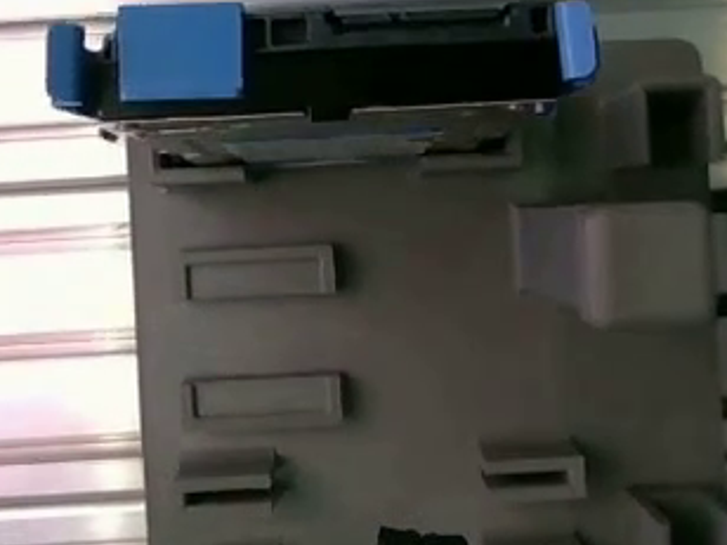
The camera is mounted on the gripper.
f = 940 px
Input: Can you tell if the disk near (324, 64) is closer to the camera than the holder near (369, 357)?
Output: yes
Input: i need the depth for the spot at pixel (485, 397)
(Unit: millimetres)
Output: Roughly 353 millimetres.
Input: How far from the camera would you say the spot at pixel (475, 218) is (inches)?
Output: 13.7 inches.
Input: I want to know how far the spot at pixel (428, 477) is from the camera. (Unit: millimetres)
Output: About 355 millimetres.
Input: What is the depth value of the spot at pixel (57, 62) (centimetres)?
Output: Maybe 18.8 centimetres.
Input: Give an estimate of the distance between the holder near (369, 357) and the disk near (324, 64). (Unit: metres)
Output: ~0.170 metres
